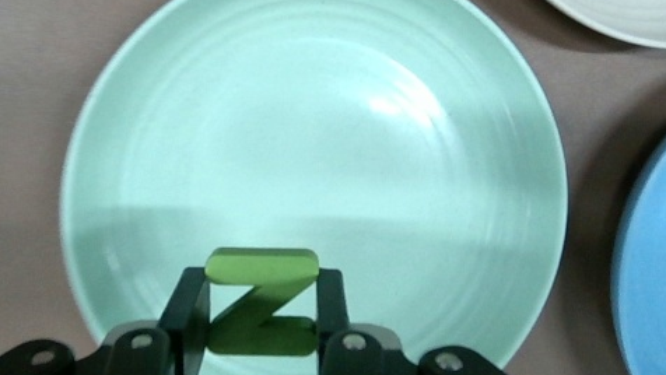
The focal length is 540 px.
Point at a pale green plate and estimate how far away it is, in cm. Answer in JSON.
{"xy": [326, 104], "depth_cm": 23.4}
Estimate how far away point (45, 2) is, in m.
0.226
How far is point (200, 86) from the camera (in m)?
0.226
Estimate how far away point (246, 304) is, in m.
0.148
